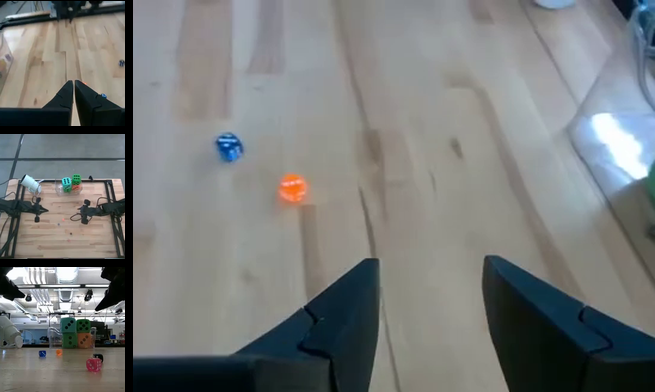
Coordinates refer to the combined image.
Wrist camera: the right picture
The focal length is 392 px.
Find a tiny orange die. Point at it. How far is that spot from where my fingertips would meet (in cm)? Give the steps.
Where the fingertips would meet: at (438, 281), depth ≈ 10.9 cm
Tiny orange die: at (292, 188), depth ≈ 25.9 cm
Forward = object depth - fingertip depth = 25.9 - 10.9 = 15.0 cm
Right of the fingertips ≈ -8.2 cm
Down from the fingertips ≈ -3.6 cm
Total distance = sqrt(forward^2 + right^2 + down^2) = sqrt(15.0^2 + (-8.2)^2 + (-3.6)^2) = 17.5 cm
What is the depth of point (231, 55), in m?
0.327
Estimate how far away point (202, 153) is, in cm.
27.4
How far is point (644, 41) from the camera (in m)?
0.263
